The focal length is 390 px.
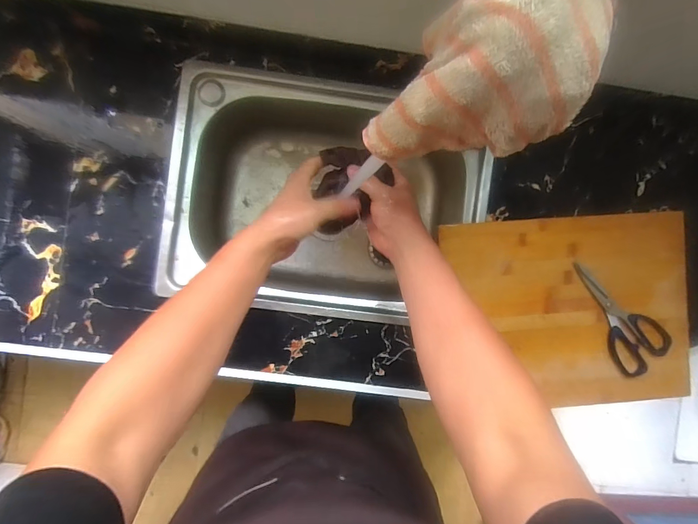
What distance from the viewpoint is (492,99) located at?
0.262 m

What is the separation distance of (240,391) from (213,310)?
1.171 m

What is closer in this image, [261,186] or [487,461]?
[487,461]

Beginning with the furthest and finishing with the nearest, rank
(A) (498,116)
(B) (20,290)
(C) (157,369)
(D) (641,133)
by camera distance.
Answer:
(D) (641,133) → (B) (20,290) → (C) (157,369) → (A) (498,116)

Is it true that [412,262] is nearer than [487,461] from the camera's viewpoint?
No

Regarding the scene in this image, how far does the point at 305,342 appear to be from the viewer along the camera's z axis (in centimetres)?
57.9

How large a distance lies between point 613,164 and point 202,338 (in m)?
0.636

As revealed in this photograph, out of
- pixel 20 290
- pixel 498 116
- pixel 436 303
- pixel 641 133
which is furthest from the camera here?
pixel 641 133

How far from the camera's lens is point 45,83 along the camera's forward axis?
0.514m

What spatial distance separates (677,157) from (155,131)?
0.789 metres

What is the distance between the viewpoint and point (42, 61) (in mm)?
509

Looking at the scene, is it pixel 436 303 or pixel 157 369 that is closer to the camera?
pixel 157 369

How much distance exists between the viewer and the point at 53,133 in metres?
0.516

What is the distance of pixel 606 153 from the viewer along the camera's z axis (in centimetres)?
59.4

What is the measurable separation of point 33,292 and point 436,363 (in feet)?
1.797

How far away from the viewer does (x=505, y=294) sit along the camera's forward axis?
57.1 cm

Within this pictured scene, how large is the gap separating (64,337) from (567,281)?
28.63 inches

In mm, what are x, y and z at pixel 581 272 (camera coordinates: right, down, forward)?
(344, 15, 574)

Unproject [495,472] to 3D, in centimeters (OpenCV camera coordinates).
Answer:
(11.6, 16.6, 30.6)

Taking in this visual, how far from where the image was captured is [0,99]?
506 mm

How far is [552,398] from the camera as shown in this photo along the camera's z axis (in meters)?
0.574

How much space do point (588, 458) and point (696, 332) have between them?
3.158 feet

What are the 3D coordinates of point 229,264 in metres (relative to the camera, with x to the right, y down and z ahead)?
(-0.118, 0.002, 0.382)
